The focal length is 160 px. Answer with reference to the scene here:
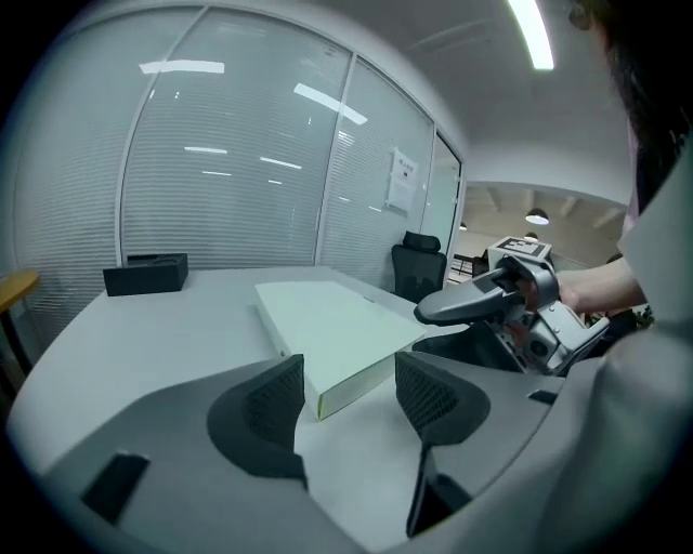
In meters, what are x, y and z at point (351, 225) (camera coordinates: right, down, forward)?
(0.023, -0.339, 1.029)

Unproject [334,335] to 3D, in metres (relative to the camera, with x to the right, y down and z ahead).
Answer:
(-0.020, 0.083, 0.225)

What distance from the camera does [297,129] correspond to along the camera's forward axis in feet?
2.143

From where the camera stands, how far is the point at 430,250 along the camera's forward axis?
1.291 meters

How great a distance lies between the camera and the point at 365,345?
0.214m

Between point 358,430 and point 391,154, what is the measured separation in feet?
4.737

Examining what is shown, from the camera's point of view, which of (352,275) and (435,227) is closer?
(352,275)

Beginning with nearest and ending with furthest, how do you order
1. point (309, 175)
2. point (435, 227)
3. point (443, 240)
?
point (309, 175) < point (435, 227) < point (443, 240)

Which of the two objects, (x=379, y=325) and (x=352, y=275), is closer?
(x=379, y=325)

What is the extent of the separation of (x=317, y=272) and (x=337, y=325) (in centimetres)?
59.9

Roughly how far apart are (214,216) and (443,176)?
2.129 meters

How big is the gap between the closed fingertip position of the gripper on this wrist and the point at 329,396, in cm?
8.2

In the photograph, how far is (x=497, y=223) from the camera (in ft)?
10.299

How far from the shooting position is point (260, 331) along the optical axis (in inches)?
11.48

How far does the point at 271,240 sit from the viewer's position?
77.5cm

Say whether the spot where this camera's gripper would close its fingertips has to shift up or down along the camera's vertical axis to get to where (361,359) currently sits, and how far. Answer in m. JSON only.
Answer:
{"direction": "down", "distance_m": 0.046}

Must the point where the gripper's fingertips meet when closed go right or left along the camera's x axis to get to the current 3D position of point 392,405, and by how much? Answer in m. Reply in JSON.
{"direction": "right", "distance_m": 0.053}

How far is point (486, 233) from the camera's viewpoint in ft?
11.078

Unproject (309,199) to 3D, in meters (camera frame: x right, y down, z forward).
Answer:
(-0.209, -0.423, 0.823)

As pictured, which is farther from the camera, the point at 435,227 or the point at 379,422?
the point at 435,227

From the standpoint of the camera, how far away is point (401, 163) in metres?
1.111

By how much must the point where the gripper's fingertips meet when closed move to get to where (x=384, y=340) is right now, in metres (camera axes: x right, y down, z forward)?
(0.047, 0.040, 0.123)

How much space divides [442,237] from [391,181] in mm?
1169

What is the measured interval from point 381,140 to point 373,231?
2.209 ft

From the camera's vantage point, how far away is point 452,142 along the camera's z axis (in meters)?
1.393

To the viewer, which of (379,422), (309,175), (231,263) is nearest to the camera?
(379,422)

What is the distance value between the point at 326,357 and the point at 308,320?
0.085 metres
